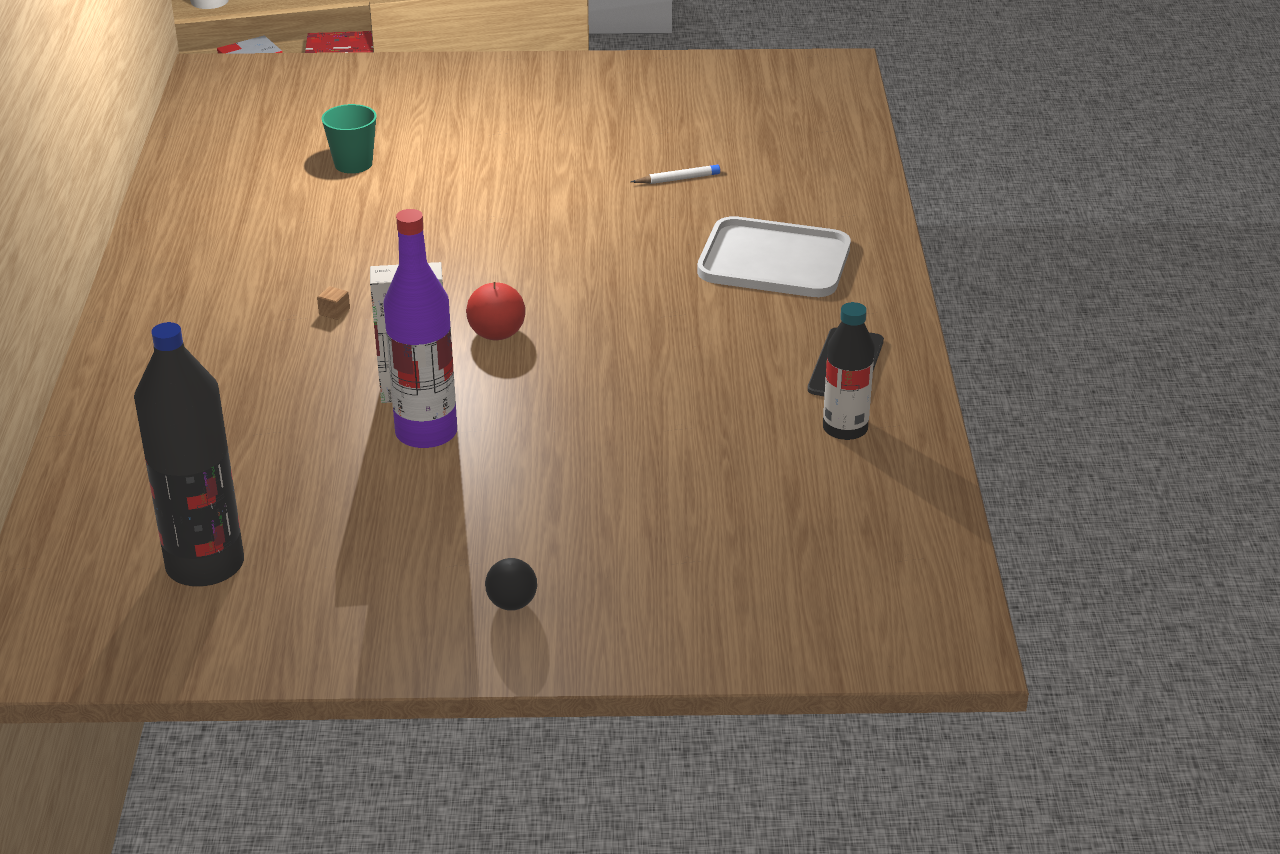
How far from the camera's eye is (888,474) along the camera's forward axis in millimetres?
2433

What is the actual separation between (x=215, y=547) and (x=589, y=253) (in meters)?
0.796

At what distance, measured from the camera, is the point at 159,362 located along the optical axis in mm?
2128

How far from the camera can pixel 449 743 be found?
301.2cm

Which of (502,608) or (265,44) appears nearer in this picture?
(502,608)

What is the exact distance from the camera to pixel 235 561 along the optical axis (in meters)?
2.284

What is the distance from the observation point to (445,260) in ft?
9.248

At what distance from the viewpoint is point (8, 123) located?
7.858ft

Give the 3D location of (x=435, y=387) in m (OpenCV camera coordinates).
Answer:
(-0.241, -0.047, 2.429)

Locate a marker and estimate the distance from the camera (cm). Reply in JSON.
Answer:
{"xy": [679, 174], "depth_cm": 298.6}

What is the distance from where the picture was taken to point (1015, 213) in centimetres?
422.7

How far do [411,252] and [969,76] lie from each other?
2.659 meters

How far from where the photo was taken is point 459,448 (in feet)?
8.122

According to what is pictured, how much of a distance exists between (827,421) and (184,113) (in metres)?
1.240

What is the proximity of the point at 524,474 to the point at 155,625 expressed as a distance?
46.9 centimetres

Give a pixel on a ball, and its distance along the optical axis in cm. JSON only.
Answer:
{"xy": [511, 584], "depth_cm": 220.4}

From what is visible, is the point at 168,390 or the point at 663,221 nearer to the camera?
the point at 168,390

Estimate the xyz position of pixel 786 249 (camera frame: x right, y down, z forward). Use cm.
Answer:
(20.2, -24.4, 283.4)

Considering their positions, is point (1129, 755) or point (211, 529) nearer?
point (211, 529)
